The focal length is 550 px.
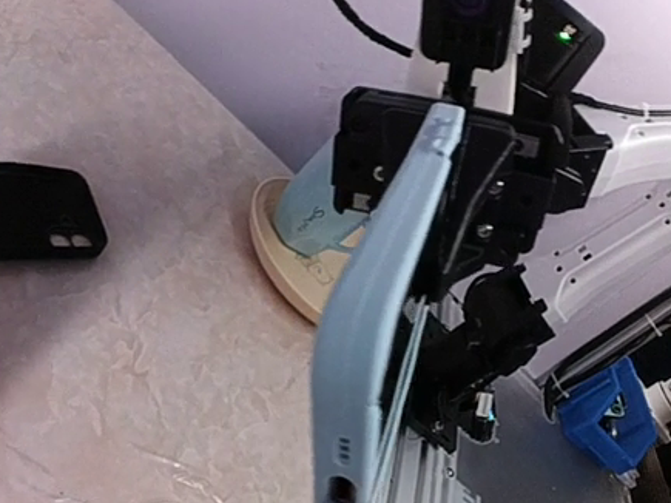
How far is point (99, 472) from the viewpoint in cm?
26.1

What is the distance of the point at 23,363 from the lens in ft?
0.883

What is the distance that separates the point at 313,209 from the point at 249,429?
0.221 metres

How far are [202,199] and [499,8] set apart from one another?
36.6cm

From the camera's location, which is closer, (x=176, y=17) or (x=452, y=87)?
(x=452, y=87)

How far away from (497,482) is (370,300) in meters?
0.534

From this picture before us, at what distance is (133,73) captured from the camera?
1.780ft

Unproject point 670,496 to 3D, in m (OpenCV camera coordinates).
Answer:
(2.099, 1.526, 2.732)

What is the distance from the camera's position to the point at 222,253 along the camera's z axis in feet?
1.530

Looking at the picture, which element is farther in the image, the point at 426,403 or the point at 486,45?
the point at 426,403

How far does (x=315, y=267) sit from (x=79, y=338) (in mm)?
281

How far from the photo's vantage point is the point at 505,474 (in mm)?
559

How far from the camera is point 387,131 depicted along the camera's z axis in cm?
21.8

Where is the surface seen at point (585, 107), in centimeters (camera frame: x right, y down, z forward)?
(17.4, -10.4, 34.8)

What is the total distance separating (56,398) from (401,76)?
551mm

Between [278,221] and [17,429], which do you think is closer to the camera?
[17,429]

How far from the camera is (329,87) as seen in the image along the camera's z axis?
689mm

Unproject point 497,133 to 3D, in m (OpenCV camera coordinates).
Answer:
(0.065, -0.048, 0.210)

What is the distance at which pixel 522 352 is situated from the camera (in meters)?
0.500

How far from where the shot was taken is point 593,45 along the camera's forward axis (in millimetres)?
266

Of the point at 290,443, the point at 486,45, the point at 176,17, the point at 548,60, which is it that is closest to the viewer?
the point at 486,45

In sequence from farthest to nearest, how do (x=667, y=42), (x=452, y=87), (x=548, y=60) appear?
1. (x=667, y=42)
2. (x=548, y=60)
3. (x=452, y=87)
